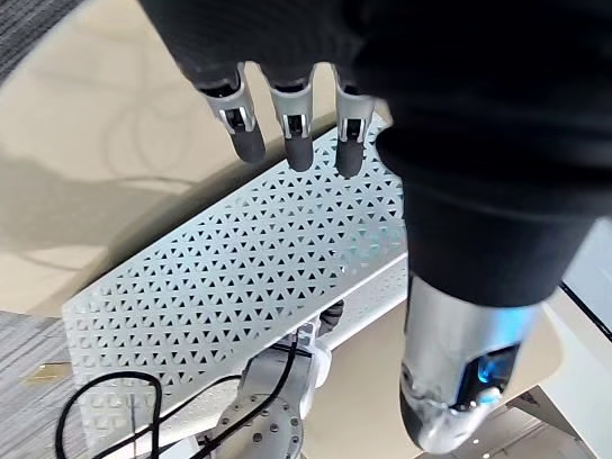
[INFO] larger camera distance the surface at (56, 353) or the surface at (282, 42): The surface at (56, 353)
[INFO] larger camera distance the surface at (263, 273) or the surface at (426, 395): The surface at (263, 273)
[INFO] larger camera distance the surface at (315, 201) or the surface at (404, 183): The surface at (315, 201)
